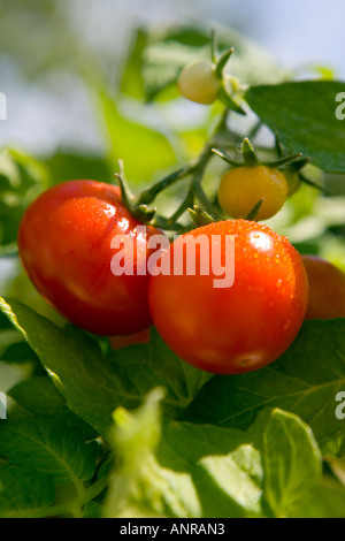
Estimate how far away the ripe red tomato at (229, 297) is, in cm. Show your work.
Edges: (148, 297), (309, 297)
Actual size: about 3.4 cm
Apparent size = 309 - 148 = 161 px
Focal length: about 1300 px
Depth = focal length * actual size / apparent size = 1300 * 3.4 / 161 = 27.5 cm
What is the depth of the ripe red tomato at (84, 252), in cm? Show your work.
Edges: (89, 180), (89, 331)
Actual size: about 3.5 cm
Apparent size = 331 - 180 = 151 px
Depth = focal length * actual size / apparent size = 1300 * 3.5 / 151 = 30.1 cm
